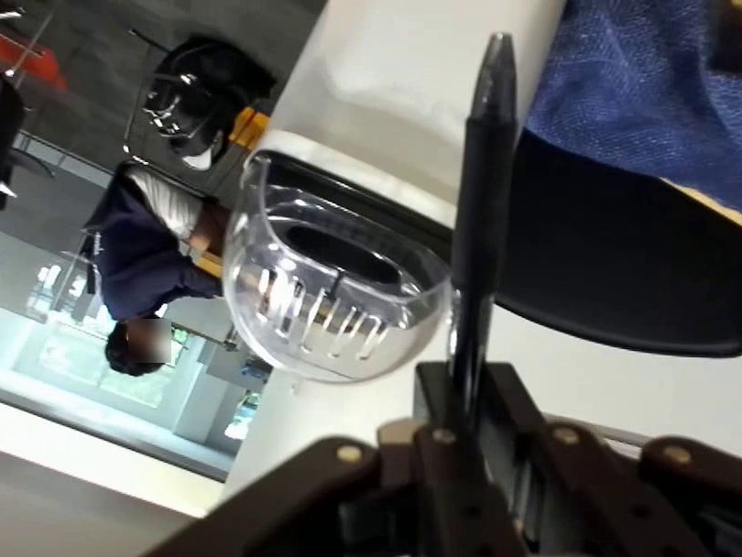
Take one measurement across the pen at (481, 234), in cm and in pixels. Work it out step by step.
True size ≈ 1.1 cm
Opposite edges: (454, 231), (505, 237)
Apparent size = sqrt((505 - 454)^2 + (237 - 231)^2) = 51 px
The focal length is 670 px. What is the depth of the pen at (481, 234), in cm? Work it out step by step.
Depth = focal length * true size / apparent size = 670 * 1.1 / 51 = 14.5 cm
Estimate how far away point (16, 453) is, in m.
4.414
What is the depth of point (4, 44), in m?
3.407
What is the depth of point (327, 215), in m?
0.324
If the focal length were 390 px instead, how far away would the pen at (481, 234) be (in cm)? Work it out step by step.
Depth = focal length * true size / apparent size = 390 * 1.1 / 51 = 8.4 cm
